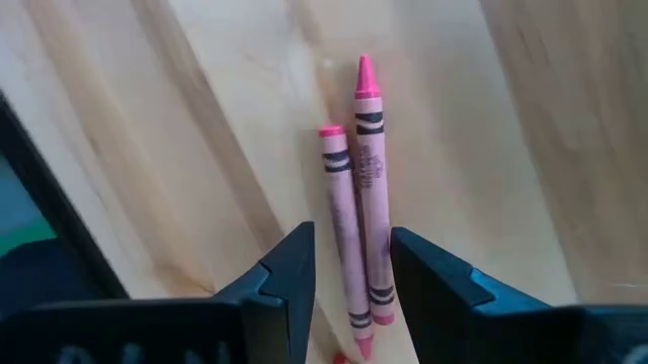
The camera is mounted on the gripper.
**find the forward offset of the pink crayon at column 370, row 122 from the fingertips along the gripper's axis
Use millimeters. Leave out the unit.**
5

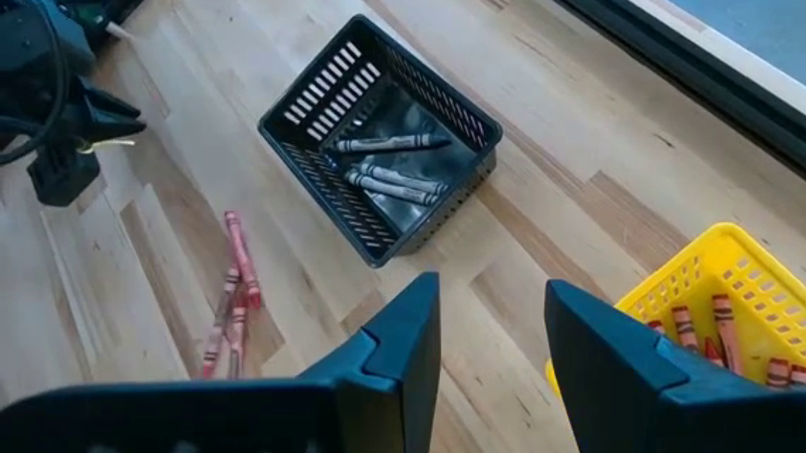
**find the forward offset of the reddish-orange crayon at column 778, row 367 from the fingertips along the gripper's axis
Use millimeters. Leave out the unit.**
93

